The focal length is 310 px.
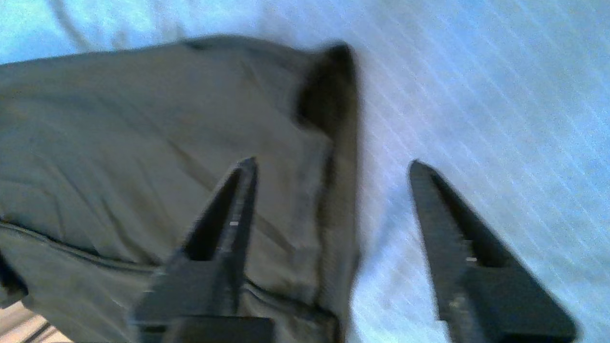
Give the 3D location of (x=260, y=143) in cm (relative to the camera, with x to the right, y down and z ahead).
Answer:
(-2.6, -1.6, 18.2)

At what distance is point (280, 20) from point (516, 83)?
115 millimetres

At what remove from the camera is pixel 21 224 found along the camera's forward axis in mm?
314

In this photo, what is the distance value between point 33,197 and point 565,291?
16.12 inches

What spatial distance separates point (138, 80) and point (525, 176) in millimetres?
229

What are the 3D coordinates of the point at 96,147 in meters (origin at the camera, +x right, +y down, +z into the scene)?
(-0.158, -0.018, 0.235)

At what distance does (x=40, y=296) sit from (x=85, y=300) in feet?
0.329

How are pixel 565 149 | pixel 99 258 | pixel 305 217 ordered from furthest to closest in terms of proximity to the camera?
pixel 99 258, pixel 305 217, pixel 565 149

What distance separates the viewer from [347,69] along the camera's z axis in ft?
0.509

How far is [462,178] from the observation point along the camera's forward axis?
0.149 meters

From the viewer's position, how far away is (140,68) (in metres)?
0.203

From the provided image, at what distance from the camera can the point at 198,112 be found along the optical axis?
0.194m

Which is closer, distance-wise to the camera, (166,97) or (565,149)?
(565,149)

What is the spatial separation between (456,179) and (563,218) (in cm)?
4.7

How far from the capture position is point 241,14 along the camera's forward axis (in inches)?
6.69

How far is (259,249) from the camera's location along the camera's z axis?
197 millimetres

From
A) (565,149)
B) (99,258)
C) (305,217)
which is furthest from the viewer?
(99,258)

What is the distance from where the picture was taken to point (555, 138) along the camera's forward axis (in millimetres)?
130

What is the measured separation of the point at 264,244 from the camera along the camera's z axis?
0.636ft

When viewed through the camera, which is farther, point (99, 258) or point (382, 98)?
point (99, 258)

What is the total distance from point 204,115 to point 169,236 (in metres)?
0.095

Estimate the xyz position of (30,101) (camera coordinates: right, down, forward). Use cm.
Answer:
(-22.6, -5.8, 25.5)
